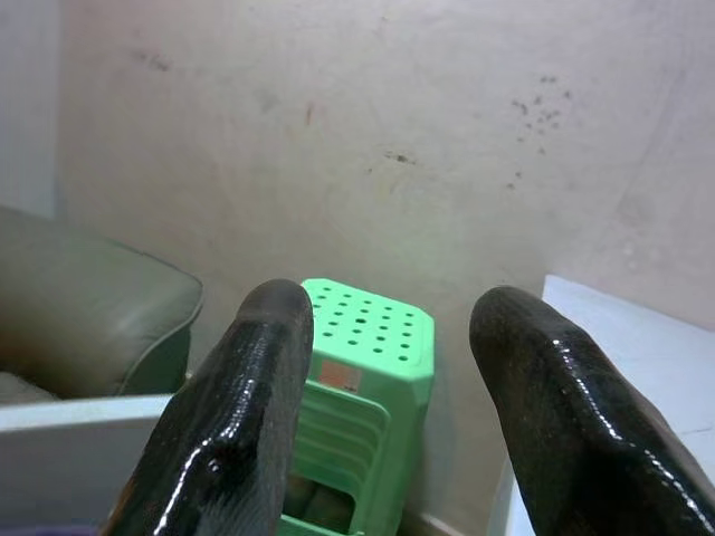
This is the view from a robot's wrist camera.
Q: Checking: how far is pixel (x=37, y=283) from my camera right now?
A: 32.8 inches
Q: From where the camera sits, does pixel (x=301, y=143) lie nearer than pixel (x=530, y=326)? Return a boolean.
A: false
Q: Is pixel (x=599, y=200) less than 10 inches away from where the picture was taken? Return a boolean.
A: false
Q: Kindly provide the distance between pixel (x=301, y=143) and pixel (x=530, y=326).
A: 38.3 inches
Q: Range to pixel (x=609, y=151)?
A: 31.6 inches
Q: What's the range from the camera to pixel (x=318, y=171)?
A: 39.2 inches
